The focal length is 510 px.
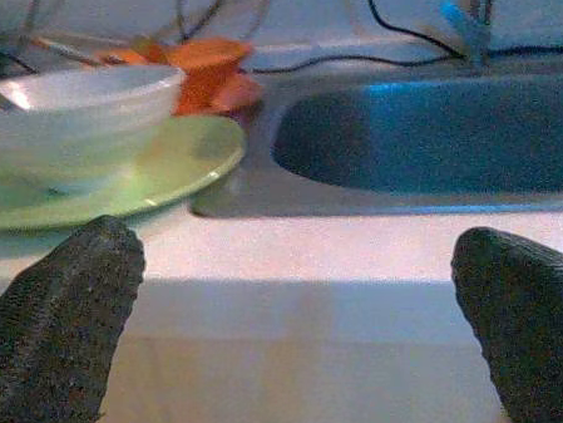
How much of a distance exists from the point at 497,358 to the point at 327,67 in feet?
2.10

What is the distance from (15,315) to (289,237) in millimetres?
210

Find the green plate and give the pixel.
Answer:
[161,161]

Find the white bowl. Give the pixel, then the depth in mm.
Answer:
(68, 124), 286 mm

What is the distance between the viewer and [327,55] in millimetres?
693

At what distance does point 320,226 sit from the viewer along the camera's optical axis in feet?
0.92

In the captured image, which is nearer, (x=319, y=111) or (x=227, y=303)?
(x=227, y=303)

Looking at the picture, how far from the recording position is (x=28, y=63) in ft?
2.39

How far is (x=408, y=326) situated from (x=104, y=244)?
18.1cm

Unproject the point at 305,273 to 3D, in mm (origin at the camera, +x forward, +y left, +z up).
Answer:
(240, -11, -29)

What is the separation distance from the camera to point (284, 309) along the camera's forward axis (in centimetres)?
24.2

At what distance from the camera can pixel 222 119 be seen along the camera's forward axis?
43.9 cm

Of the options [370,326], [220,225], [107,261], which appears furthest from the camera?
[220,225]

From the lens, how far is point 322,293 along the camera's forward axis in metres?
0.24

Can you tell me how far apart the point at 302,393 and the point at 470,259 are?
7.72 inches

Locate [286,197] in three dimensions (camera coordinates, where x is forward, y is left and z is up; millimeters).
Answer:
(317, -3, 8)

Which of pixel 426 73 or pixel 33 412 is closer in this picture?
pixel 33 412

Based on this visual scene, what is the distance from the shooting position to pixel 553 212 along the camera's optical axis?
0.28m

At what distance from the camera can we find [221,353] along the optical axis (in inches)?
10.28
